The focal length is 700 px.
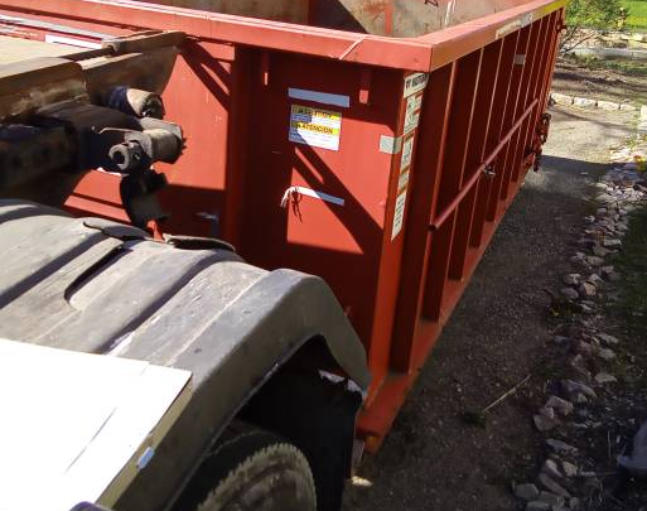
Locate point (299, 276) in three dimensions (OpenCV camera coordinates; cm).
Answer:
(-5, 4, 150)

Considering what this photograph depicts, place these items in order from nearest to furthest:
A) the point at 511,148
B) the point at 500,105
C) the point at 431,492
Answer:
the point at 431,492 → the point at 500,105 → the point at 511,148

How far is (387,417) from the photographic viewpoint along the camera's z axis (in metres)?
3.20

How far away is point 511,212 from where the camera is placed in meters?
6.90

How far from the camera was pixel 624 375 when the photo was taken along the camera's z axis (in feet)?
14.4

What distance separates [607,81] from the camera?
13.6 metres

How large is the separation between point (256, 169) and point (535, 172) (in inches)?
231

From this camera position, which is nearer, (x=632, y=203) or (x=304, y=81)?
(x=304, y=81)

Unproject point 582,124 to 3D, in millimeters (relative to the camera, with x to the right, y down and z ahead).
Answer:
(3983, -2026, 10711)

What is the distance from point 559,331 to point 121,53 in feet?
11.9

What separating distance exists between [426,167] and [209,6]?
3.42 m

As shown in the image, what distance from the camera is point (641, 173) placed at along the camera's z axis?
8108 millimetres

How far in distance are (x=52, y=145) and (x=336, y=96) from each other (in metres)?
1.21

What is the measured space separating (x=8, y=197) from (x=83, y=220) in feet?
0.97

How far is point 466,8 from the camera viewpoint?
6381 mm

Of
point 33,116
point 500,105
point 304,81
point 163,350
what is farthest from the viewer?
point 500,105

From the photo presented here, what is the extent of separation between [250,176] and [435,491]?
1.71 m

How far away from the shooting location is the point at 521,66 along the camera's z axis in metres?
5.05

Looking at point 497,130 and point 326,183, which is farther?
point 497,130

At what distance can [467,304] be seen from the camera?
509 cm

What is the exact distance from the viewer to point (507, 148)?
5.47 meters

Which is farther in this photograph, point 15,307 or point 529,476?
point 529,476

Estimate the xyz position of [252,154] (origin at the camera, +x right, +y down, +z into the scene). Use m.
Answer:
(-0.30, -0.43, 2.93)
